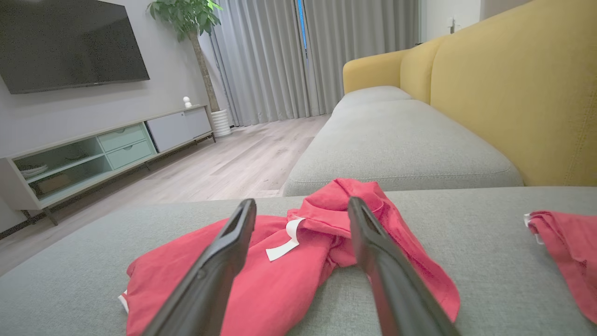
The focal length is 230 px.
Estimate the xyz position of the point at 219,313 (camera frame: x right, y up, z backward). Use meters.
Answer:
(-0.024, -0.038, -0.068)

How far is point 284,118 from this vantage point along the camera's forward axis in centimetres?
373.5

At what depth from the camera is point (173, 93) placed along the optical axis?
282.0 cm

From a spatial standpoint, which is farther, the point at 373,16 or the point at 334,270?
the point at 373,16

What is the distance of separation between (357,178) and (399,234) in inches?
13.52

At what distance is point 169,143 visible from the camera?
2.325m

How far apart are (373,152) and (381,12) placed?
3169 mm

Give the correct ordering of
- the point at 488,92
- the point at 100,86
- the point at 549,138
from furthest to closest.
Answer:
1. the point at 100,86
2. the point at 488,92
3. the point at 549,138

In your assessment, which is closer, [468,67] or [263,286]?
[263,286]

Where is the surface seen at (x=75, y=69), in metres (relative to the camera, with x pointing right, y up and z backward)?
(-1.818, 0.961, -1.783)

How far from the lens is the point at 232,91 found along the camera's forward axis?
373.6 centimetres

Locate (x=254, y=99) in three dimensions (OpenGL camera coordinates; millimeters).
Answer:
(-719, 1416, -3719)

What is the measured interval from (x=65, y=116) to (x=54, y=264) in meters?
2.167

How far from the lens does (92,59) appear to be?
6.238 ft

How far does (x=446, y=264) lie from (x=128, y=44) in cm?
309.4

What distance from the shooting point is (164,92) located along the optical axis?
8.873 feet

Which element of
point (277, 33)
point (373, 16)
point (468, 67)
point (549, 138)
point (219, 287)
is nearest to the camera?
point (219, 287)

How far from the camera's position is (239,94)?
12.253ft

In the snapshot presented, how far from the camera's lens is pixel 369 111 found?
113.5cm

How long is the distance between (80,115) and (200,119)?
1.133 metres

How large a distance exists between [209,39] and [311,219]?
4.186 metres

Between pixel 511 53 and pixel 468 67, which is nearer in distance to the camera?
pixel 511 53

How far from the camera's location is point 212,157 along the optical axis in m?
2.325
